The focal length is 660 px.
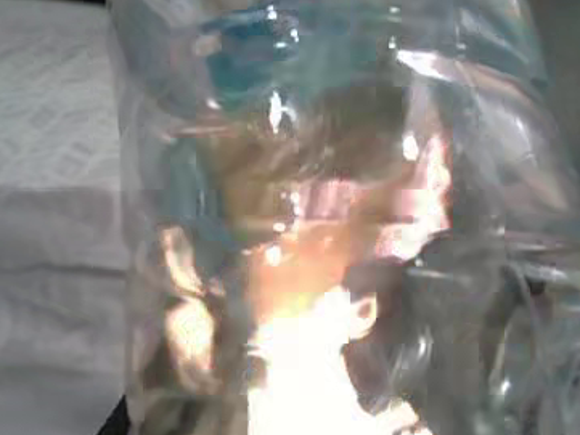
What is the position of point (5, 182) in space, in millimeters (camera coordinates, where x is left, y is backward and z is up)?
(269, -623, 33)

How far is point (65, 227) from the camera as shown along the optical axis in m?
0.521

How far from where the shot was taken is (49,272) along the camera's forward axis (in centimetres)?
48.4

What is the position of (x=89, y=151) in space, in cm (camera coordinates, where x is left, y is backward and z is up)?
(20.3, -66.8, 6.6)

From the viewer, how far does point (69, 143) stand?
26.68 inches

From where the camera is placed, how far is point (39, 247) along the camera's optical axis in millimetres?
500

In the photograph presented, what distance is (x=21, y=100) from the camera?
750 mm

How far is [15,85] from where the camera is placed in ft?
2.554

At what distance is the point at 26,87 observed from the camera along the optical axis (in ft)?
2.545

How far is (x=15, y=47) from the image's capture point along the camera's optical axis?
85.8 centimetres
